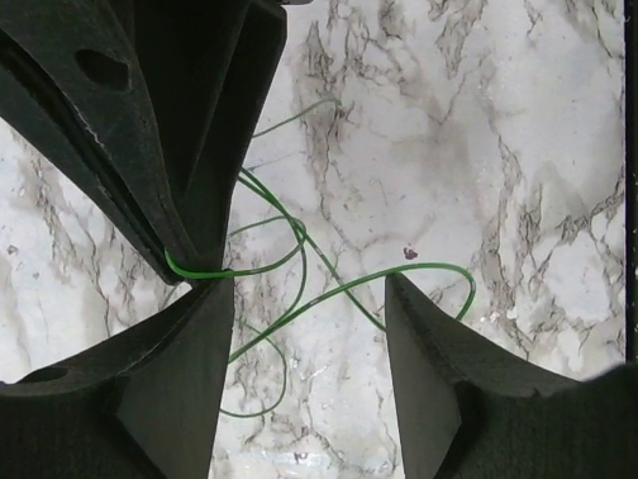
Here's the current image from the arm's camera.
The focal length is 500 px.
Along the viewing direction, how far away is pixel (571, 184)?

about 32.0 centimeters

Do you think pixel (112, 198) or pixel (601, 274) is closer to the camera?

pixel (112, 198)

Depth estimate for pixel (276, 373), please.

about 33.6 centimeters

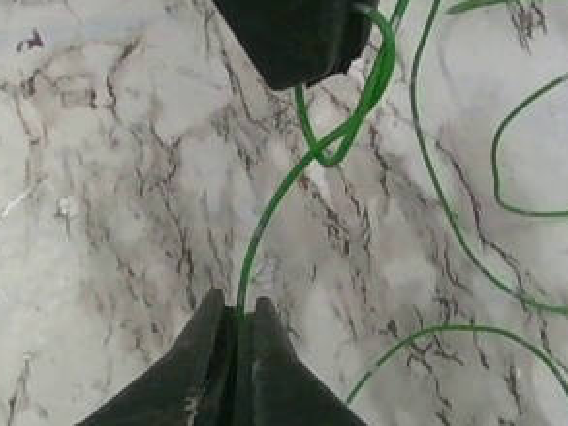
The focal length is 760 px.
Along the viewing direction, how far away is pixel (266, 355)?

about 10.9 centimeters

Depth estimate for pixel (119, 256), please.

about 24.5 centimeters

